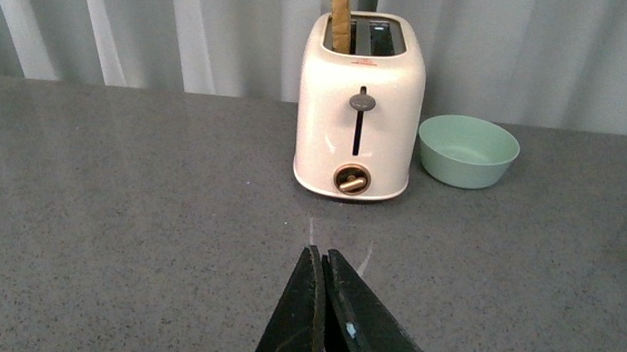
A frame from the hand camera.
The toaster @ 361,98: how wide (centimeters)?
approximately 12.3cm
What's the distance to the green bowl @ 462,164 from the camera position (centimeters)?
approximately 50.8cm
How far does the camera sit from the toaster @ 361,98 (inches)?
approximately 16.1in
